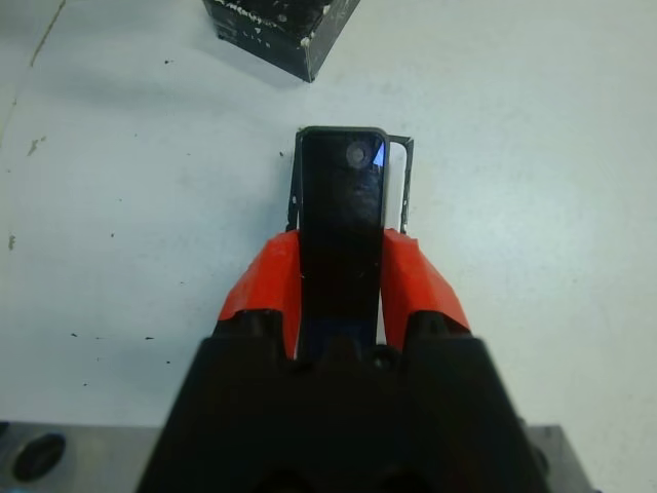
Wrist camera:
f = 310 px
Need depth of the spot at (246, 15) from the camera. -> roughly 131 mm
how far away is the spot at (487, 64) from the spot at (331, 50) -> roughly 80 mm
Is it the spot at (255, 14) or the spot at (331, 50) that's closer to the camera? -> the spot at (255, 14)
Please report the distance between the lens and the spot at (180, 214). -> roughly 146 mm
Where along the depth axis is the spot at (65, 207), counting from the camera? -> roughly 145 mm
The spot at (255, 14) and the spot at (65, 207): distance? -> roughly 125 mm
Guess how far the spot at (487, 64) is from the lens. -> roughly 155 mm
